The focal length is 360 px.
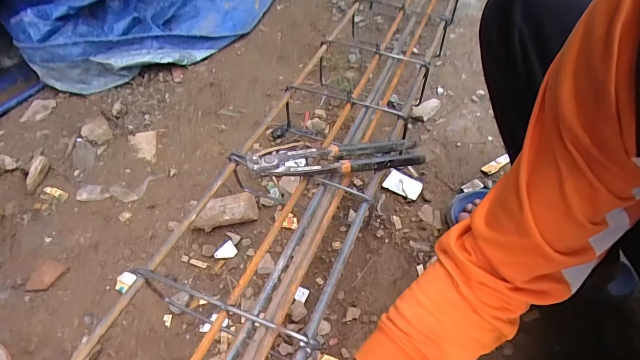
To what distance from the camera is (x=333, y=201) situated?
0.43m

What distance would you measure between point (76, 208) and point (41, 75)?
388mm

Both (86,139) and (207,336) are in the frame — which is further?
(86,139)

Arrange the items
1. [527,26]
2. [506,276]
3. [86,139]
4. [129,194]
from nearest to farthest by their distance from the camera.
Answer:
[506,276] → [527,26] → [129,194] → [86,139]

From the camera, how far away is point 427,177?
72.3 centimetres

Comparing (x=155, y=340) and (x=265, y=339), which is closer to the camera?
(x=265, y=339)

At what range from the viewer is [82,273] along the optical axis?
57.3cm

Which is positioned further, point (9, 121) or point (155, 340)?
point (9, 121)

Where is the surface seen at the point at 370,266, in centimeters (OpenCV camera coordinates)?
(8.3, 14.3, 60.2)

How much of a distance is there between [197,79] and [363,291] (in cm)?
62.2

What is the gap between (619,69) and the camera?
21.3 cm

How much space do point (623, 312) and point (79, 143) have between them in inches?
40.89

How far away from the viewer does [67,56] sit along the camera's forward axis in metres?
0.78

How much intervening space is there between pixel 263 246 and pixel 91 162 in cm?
52.2

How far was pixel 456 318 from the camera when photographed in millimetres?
328

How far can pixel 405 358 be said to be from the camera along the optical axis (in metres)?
0.33

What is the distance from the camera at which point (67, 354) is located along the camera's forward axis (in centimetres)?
50.0

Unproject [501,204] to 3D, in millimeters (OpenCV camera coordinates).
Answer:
(155, 21, 311)

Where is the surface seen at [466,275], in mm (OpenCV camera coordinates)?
(132, 86, 329)

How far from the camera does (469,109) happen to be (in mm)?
836

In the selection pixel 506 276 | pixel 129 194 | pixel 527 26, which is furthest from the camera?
pixel 129 194

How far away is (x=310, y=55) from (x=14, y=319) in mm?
810

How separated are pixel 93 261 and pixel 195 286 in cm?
17.2
